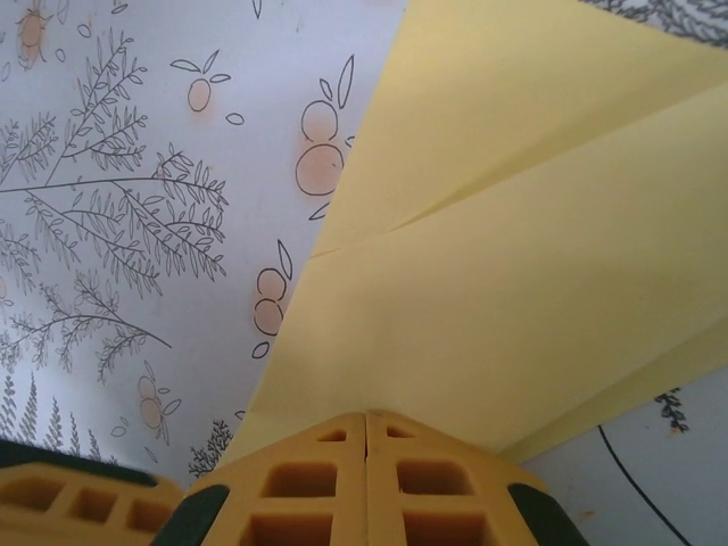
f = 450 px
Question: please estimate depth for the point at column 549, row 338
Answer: It's about 2.7 inches away.

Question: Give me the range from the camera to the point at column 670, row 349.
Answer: I'd estimate 2.5 inches.

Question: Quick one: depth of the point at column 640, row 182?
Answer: 2.4 inches or so.

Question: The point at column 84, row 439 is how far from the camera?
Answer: 6.3 inches from the camera.

